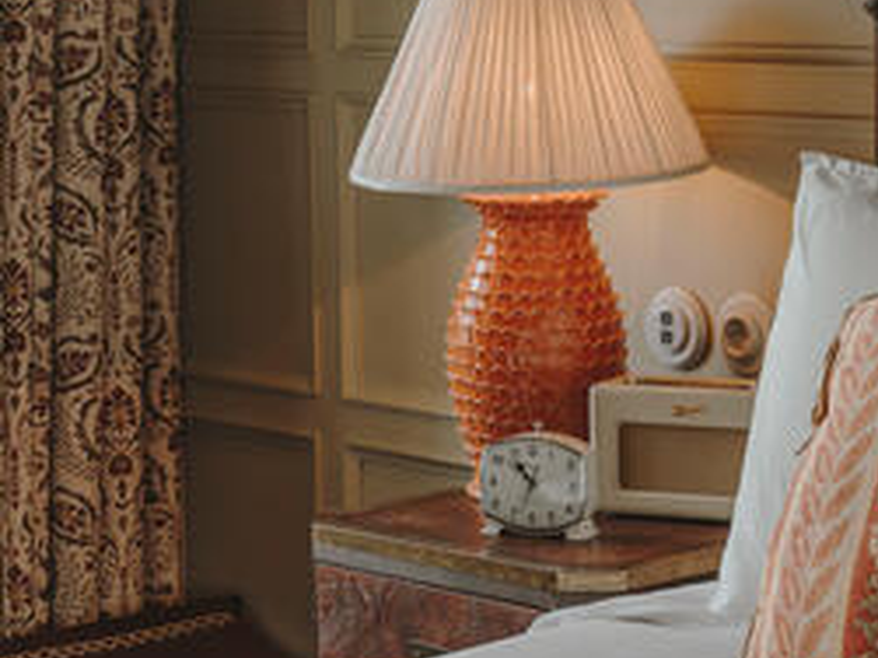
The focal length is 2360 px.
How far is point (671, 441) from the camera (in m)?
2.74
